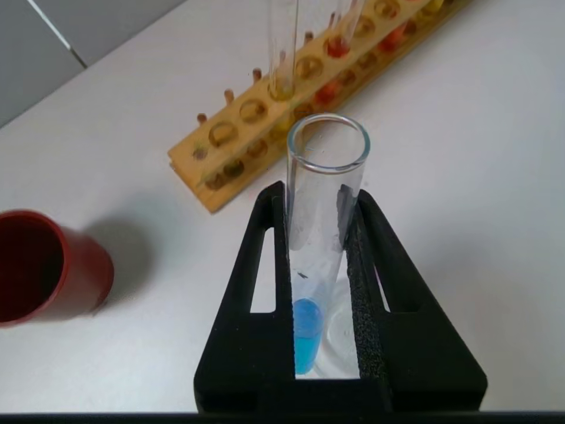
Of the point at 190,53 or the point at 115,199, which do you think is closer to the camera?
the point at 115,199

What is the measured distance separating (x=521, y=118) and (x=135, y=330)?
1.409 ft

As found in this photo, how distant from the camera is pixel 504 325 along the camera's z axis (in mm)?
333

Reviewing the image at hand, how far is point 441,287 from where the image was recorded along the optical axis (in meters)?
0.34

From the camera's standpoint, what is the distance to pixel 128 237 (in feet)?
1.19

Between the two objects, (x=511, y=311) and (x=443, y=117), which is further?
(x=443, y=117)

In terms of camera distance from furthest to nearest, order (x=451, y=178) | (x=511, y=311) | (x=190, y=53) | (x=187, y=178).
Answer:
1. (x=190, y=53)
2. (x=451, y=178)
3. (x=511, y=311)
4. (x=187, y=178)

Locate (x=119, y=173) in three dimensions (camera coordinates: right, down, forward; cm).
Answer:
(-16.4, -3.9, 38.1)

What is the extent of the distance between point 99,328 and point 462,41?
0.47m

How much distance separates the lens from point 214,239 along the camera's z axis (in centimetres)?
36.1

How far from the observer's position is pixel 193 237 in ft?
1.19

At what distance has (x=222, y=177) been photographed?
357 mm

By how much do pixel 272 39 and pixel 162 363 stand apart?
0.28 m

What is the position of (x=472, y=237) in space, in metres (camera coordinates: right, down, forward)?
(0.178, 0.023, 0.355)

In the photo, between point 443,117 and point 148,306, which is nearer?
point 148,306

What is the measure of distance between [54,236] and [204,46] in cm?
24.9

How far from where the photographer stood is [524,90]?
393 mm

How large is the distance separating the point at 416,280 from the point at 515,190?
1.115ft

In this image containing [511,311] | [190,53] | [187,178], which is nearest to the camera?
[187,178]

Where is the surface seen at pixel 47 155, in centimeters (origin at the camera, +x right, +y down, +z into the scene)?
(-24.2, -5.8, 38.7)

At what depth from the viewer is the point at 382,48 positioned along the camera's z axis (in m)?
0.38

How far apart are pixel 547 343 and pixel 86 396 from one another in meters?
0.40

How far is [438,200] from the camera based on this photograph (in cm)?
36.5
